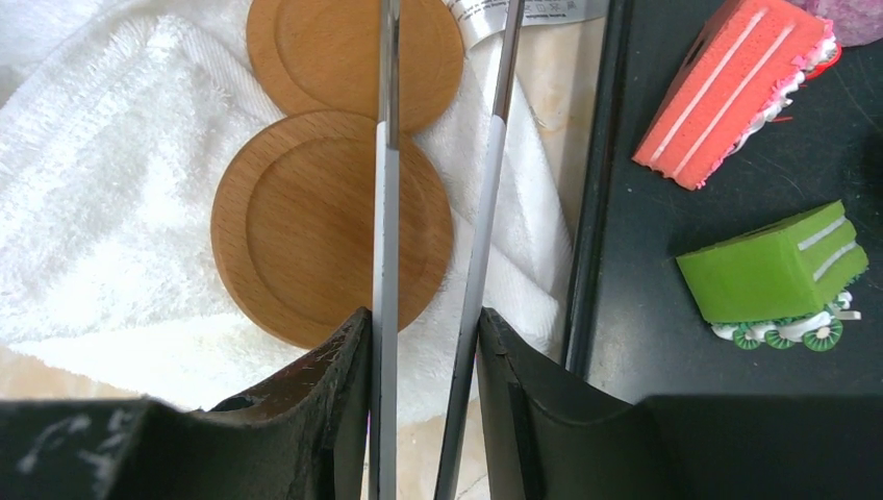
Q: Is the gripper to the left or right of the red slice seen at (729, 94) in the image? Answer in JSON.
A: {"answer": "left"}
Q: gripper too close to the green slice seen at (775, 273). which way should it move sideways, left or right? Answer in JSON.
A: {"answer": "left"}
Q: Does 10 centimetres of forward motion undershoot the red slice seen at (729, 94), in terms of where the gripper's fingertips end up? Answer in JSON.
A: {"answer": false}
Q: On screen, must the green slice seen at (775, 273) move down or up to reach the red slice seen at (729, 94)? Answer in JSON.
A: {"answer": "up"}
